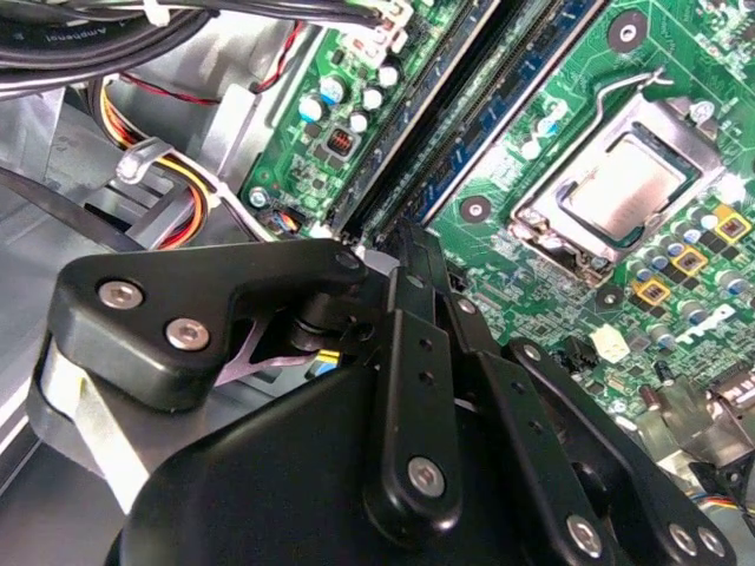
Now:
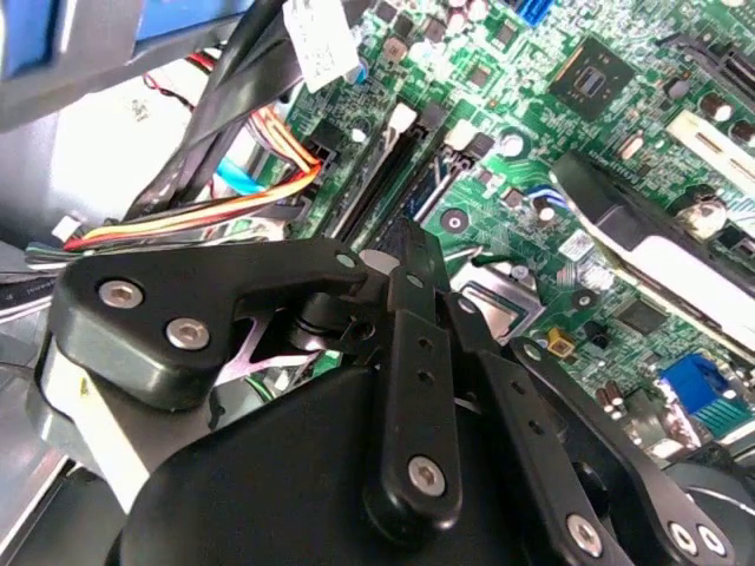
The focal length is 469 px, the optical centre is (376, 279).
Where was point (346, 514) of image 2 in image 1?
on the gripper
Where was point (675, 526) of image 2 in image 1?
on the gripper
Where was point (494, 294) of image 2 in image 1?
[663, 145]
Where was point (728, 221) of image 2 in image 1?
out of view
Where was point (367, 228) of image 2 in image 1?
[509, 38]
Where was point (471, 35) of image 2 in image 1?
out of view
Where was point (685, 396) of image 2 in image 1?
out of view
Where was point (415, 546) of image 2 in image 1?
on the gripper
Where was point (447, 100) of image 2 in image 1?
out of view
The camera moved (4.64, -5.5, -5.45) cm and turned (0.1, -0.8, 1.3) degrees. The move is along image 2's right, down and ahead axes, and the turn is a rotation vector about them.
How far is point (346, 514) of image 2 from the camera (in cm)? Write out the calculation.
Match in image 1: it moves with the camera, so can't triangulate
Depth: about 6.2 cm
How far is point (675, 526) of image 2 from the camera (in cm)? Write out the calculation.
Match in image 1: it moves with the camera, so can't triangulate
Depth: about 8.3 cm
